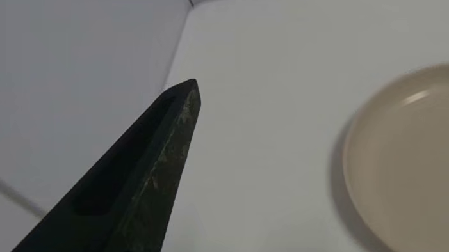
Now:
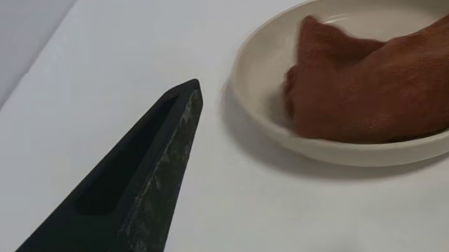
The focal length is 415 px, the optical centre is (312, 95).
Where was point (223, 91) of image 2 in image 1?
[327, 154]
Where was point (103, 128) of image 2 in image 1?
[224, 181]
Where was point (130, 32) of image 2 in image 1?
[237, 69]
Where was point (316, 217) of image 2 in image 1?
out of view
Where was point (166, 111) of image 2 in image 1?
on the gripper
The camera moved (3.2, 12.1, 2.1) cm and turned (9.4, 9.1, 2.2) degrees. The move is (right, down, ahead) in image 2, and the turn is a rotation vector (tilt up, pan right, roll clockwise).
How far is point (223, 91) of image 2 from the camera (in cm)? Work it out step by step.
In image 1: (327, 154)
Lens distortion: small
With the camera's turn undone = (327, 154) rotated by (-9.4, -9.1, -2.2) degrees = (264, 227)
Shift in y = 227 - 91 = 136 px
Pixels from centre = 227 - 95 = 132 px
Depth = (focal length * move down - pixels from centre * move ahead) / shift = (415 * 12.1 - 132 * 2.1) / 136 = (5021.5 - 277.2) / 136 = 4744.3 / 136 = 34.9 cm
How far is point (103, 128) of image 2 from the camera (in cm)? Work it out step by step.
In image 1: (224, 181)
Lens distortion: small
With the camera's turn undone = (224, 181) rotated by (-9.4, -9.1, -2.2) degrees = (151, 267)
Shift in y = 267 - 128 = 139 px
Pixels from centre = 267 - 95 = 172 px
Depth = (focal length * move down - pixels from centre * move ahead) / shift = (415 * 12.1 - 172 * 2.1) / 139 = (5021.5 - 361.2) / 139 = 4660.3 / 139 = 33.5 cm
